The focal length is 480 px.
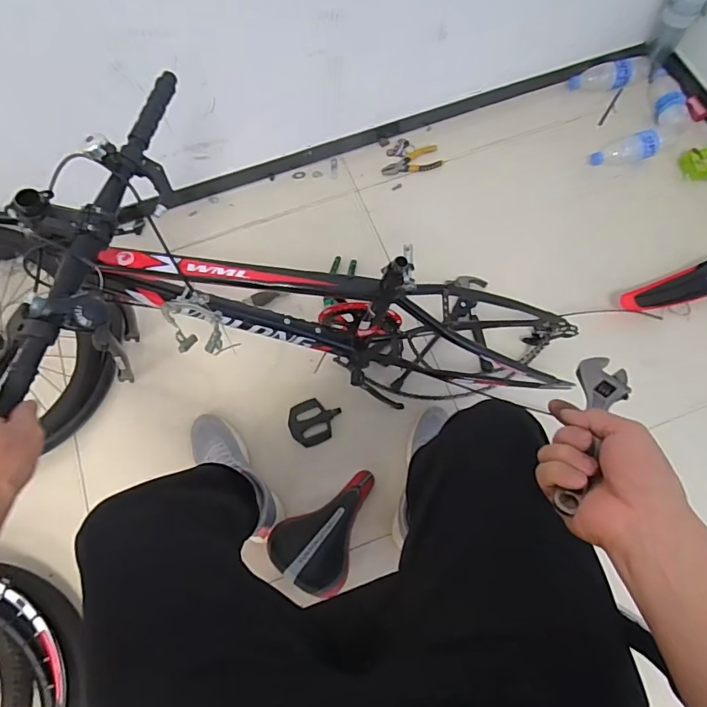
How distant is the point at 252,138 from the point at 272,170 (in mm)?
101

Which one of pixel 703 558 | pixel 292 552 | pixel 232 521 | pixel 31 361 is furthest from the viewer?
pixel 292 552

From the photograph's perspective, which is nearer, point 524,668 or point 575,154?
point 524,668

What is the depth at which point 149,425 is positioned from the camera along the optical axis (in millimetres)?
1097

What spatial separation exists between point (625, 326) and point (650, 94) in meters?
0.621

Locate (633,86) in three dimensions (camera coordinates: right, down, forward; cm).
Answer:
(71.9, -68.7, 122.1)

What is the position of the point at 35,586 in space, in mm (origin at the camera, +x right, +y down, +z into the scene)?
(-583, 427, 872)

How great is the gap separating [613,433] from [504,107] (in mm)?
1189

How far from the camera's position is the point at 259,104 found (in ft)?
3.461

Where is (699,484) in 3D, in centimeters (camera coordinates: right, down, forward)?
(92.9, 35.0, 127.5)

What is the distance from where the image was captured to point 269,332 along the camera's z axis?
0.831 meters

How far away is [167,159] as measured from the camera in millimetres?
1045

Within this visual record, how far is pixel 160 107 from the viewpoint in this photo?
64.1 cm

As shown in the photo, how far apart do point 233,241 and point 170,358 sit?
312mm

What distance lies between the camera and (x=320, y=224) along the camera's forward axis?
3.639 ft

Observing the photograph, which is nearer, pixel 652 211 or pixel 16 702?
pixel 16 702

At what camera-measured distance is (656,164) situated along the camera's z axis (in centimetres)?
116.5

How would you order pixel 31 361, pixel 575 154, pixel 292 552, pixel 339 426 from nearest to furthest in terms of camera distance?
pixel 31 361
pixel 292 552
pixel 339 426
pixel 575 154

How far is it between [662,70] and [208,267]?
1292 mm

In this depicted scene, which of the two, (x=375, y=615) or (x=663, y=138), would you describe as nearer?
(x=375, y=615)

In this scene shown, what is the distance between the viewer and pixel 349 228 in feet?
3.655

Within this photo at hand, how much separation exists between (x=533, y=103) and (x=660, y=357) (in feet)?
2.430

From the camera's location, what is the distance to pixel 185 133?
3.368ft
